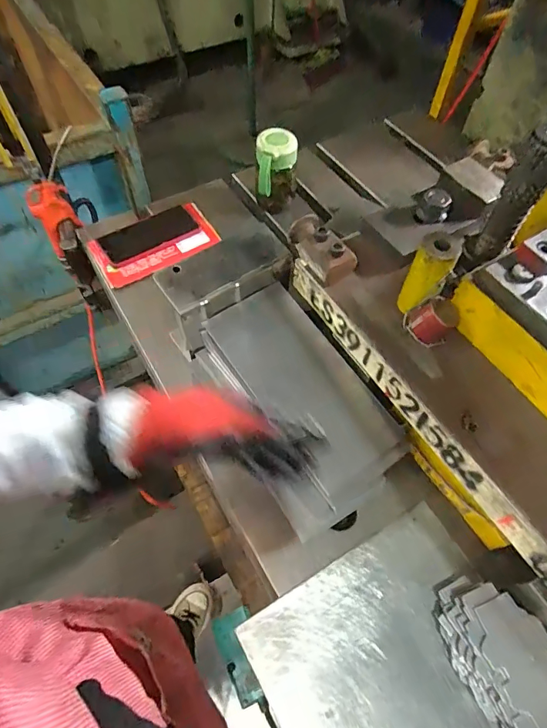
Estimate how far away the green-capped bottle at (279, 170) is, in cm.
73.1
